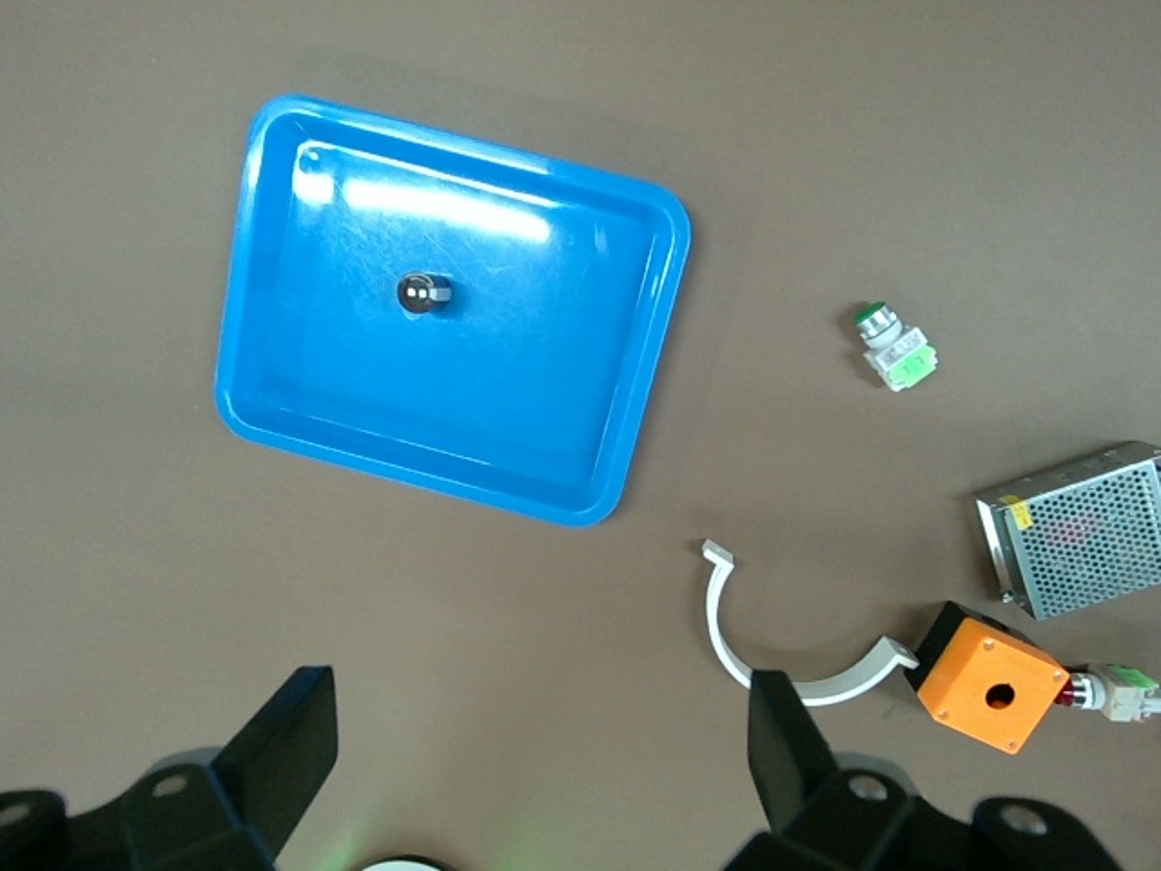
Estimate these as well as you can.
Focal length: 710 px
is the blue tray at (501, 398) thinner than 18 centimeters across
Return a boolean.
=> false
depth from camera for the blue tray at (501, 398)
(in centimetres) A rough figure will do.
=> 57
